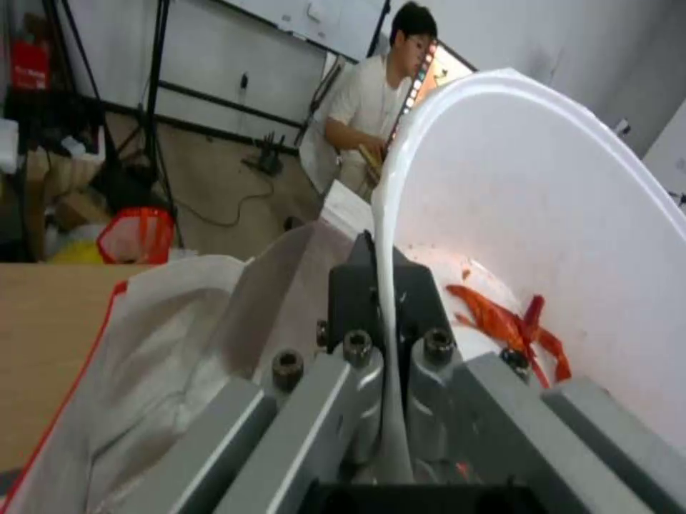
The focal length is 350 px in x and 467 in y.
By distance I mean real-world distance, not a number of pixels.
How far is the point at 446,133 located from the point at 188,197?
7.432ft

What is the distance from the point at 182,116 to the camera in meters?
2.586

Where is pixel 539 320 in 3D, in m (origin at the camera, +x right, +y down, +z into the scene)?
(0.130, 0.032, 0.227)

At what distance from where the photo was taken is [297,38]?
2.745 m

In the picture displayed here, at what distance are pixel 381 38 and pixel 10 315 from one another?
9.754 feet

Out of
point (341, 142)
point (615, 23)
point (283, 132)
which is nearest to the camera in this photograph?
point (341, 142)

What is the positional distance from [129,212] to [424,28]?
4.931ft

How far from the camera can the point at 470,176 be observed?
0.675 ft

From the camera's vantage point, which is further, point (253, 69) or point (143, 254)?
point (253, 69)

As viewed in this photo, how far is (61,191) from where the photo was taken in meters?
1.491

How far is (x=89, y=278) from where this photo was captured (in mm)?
557

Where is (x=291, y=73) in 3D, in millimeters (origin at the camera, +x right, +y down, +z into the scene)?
(-420, -1138, 2863)

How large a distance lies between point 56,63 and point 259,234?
1363mm

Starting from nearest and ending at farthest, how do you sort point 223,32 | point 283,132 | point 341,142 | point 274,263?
point 274,263 < point 341,142 < point 223,32 < point 283,132

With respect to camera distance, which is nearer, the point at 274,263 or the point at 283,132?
the point at 274,263

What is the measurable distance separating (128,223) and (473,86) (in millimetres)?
1541

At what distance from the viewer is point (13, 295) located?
483 millimetres

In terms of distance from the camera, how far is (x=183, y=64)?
2440 millimetres

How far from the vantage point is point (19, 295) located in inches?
19.15

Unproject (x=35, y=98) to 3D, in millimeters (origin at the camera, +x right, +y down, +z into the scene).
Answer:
(-1627, -625, 1814)

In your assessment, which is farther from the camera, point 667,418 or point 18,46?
point 18,46

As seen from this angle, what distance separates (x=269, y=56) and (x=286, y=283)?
2692 mm

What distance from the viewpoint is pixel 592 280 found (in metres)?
0.212
